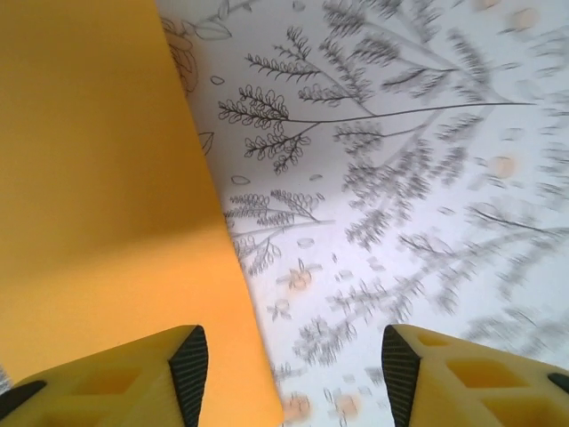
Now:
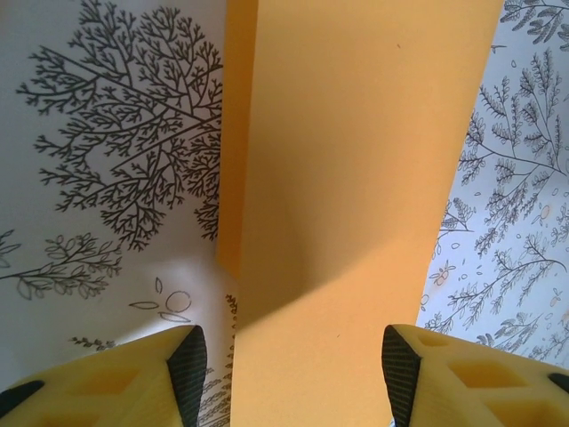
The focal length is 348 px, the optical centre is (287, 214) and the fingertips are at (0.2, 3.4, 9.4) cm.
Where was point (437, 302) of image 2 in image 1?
[309, 307]
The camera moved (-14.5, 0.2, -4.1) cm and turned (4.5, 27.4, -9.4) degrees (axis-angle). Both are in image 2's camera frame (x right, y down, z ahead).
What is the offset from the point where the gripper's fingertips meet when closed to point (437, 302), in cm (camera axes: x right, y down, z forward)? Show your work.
Match in image 1: (309, 307)
Lens distortion: small
With the camera's turn undone = (309, 307) rotated by (-4.5, -27.4, 9.4) degrees = (111, 336)
Shift in x = 111 - 437 = -326 px
Pixels from centre = 111 - 287 = -176 px
Depth = (focal length * move right - pixels from centre * move ahead) / shift = (348 * (-14.5) - (-176) * (-4.1)) / (-326) = (-5046 - 721.6) / (-326) = -5767.6 / (-326) = 17.7 cm
Right of the camera = (x - centre x) * depth / focal length = (437 - 287) * 17.7 / 348 = 7.6 cm
Down from the camera = (y - centre y) * depth / focal length = (302 - 214) * 17.7 / 348 = 4.5 cm
From the fingertips = (right, down, depth) - fingertips = (7.6, 4.5, 17.7) - (0.2, 3.4, 9.4) = (7.4, 1.1, 8.3) cm
Would the fingertips close on that exact spot? no
